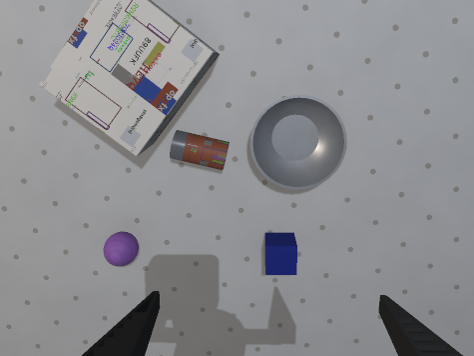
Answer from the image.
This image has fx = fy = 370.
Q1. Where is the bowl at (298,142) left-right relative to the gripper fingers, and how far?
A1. right: 4.9 cm

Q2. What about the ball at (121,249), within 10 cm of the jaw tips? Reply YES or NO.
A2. NO

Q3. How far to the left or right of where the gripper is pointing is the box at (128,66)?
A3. left: 12.5 cm

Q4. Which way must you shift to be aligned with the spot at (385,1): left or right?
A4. right

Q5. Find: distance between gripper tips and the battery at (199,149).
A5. 26.2 cm

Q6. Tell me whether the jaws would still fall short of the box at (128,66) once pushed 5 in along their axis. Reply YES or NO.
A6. YES

